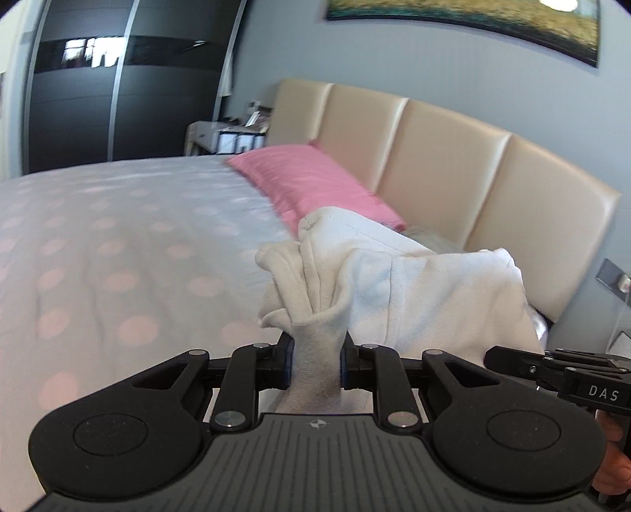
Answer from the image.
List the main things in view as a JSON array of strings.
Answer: ["bed", "polka-dot bedspread", "pink pillow", "padded headboard", "white cloth", "black gripper", "dark wardrobe", "bedside table", "wall picture", "hand"]
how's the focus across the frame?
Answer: Gripper sharp, background slightly soft
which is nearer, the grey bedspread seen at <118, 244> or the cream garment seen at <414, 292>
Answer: the cream garment
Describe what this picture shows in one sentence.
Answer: A black two-jaw gripper holds a bunched white cloth over a bed with a pink pillow and a padded headboard in a bedroom.
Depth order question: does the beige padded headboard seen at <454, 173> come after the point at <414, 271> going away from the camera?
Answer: yes
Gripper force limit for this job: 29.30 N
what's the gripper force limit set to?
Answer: The gripper force limit is set to 29.30 N.
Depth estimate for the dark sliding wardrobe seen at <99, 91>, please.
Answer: 140.9cm
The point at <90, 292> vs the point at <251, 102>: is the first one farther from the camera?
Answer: no
